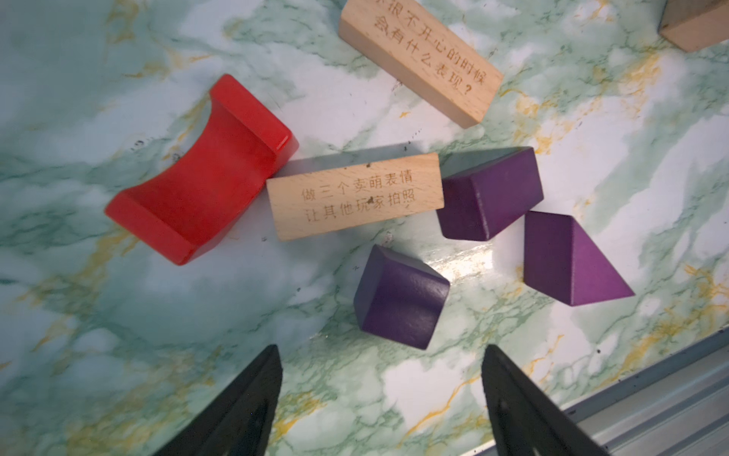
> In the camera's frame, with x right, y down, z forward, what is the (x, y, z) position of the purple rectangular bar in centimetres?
(5.2, -0.9, 11.9)
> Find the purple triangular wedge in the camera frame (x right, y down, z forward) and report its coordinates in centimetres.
(9.4, 2.2, 12.3)
